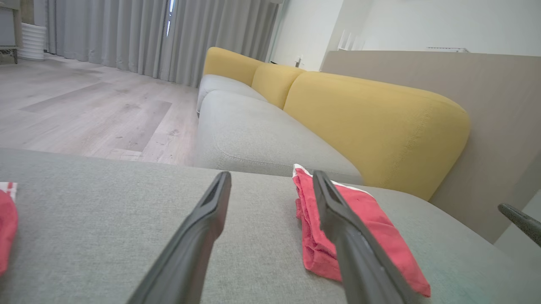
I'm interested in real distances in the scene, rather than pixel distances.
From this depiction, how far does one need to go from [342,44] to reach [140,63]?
9.000ft

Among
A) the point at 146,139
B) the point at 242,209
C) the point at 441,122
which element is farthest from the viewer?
the point at 146,139

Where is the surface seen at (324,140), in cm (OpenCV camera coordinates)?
(27.6, -10.6, 106.0)

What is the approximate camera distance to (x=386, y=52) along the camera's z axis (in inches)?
46.78

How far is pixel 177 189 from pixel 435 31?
5.372 ft

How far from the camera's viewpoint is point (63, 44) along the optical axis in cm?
249.8

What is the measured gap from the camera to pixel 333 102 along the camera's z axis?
41.86 inches

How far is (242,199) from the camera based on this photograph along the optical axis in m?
0.31

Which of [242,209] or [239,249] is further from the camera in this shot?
[242,209]

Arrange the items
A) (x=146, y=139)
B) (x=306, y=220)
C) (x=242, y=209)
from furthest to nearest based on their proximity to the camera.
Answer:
(x=146, y=139)
(x=242, y=209)
(x=306, y=220)

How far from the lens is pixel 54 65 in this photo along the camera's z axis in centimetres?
207.5

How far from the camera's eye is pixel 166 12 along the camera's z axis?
2.73m

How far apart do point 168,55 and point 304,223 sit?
3493mm

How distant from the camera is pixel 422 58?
0.97 meters

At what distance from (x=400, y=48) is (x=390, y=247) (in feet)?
5.33

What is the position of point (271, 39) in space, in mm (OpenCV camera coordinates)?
(10, -1944, 3246)

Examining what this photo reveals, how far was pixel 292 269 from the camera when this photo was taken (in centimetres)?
21.5

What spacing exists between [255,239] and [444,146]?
78.8 cm

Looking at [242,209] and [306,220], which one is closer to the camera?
[306,220]

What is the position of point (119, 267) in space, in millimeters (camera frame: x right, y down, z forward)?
(-125, 88, 167)

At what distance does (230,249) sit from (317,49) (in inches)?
81.23

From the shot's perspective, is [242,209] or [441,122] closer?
[242,209]

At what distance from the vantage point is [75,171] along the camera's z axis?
26.9cm
